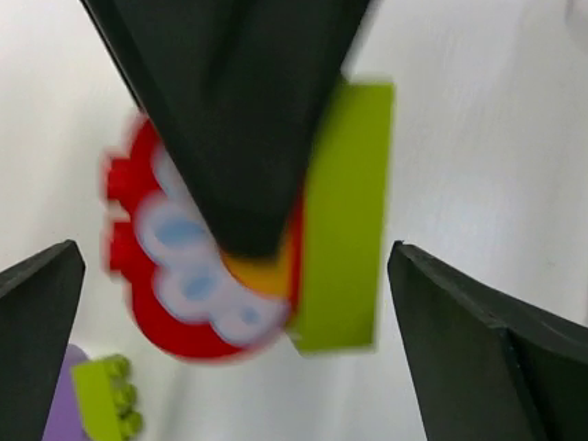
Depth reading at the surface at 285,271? It's about 118 millimetres away.
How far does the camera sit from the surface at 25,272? Around 117 millimetres.
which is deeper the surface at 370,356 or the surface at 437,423 The surface at 370,356 is further away.
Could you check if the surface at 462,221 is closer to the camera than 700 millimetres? Yep.
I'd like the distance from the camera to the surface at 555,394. 73 millimetres from the camera.
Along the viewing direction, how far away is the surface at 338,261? It's 121 millimetres away.
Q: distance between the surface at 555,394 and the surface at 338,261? It comes to 56 millimetres.
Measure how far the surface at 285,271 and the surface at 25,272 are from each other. Roughly 58 millimetres in a straight line.
